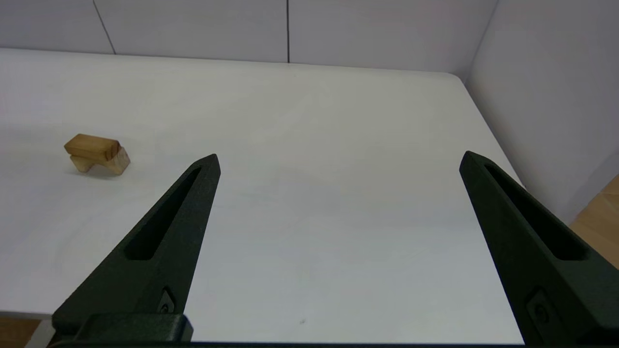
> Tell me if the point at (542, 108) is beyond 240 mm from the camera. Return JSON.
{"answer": true}
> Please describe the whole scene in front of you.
I see a mostly empty white surface with pale grey panels behind it and on the right. A small brown wooden block piece with a gap underneath sits toward the left. My two dark gripper fingers are open in the foreground.
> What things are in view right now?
Wooden block piece, white surface, pale panels, dark gripper fingers.
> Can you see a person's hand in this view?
No, none is visible.
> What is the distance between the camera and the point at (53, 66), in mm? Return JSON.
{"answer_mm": 664}
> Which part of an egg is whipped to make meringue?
The egg white.
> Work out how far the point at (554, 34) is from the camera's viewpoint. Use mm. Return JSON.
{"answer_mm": 440}
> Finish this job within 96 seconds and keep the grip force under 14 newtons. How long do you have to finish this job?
I have 96 seconds to finish it.
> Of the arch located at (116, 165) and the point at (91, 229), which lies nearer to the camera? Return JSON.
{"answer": "point at (91, 229)"}
